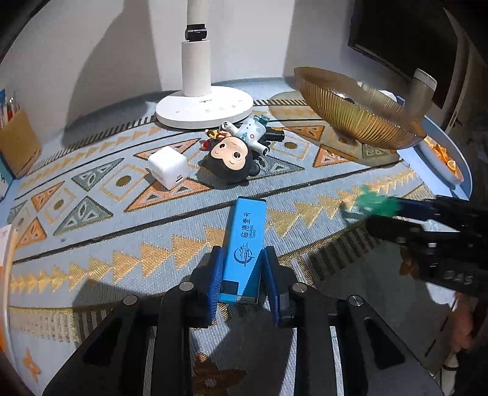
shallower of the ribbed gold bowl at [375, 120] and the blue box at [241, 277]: the blue box
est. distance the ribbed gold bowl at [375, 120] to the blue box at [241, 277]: 22.5 cm
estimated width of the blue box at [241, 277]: 2.1 cm
